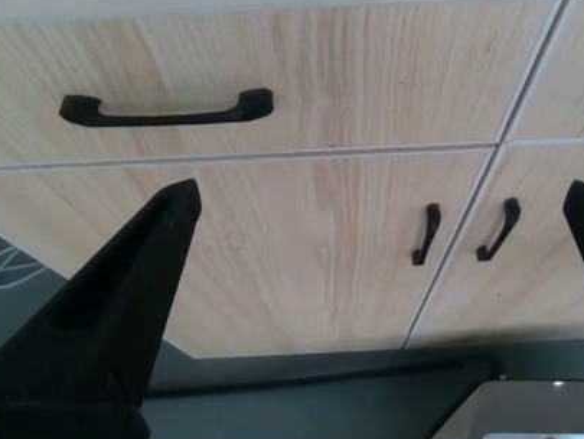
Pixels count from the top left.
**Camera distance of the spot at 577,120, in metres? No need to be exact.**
It's about 0.31 m away.

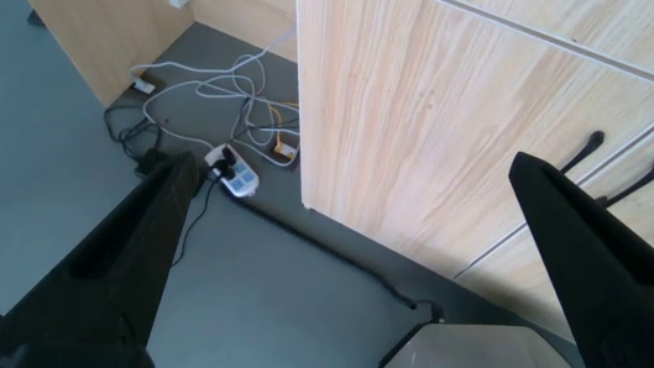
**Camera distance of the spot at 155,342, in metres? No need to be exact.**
It's about 0.93 m away.

